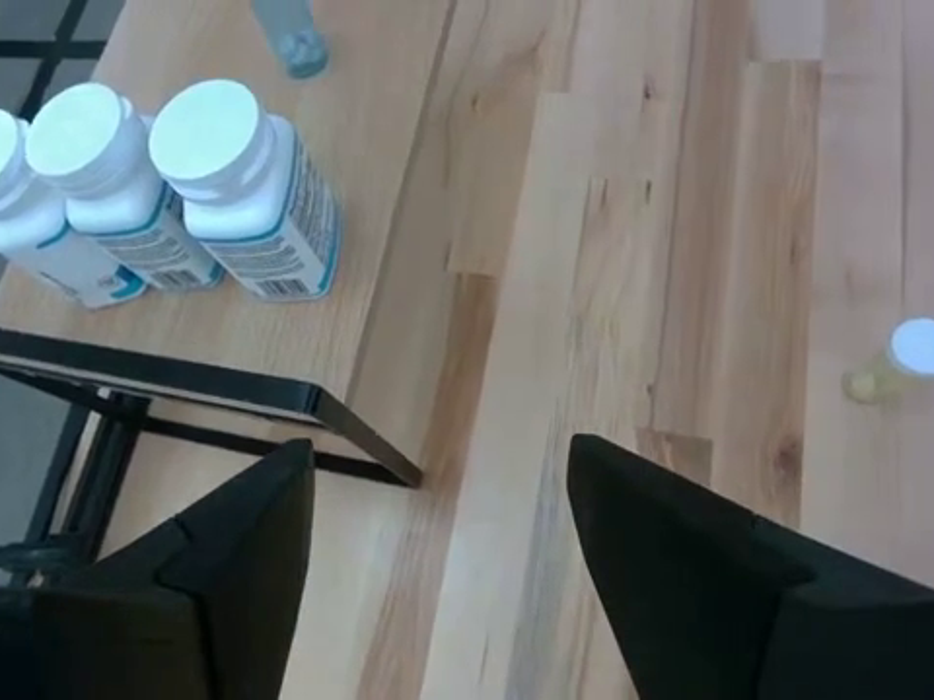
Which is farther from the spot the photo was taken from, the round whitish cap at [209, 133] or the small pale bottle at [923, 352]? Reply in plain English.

Seen from the camera, of the round whitish cap at [209, 133] and the small pale bottle at [923, 352] the further one is the small pale bottle.

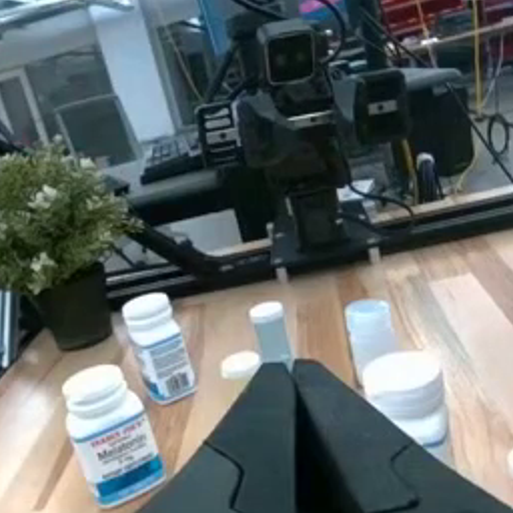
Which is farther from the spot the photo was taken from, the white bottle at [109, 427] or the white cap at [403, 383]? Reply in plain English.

Seen from the camera, of the white bottle at [109, 427] and the white cap at [403, 383] the further one is the white bottle.

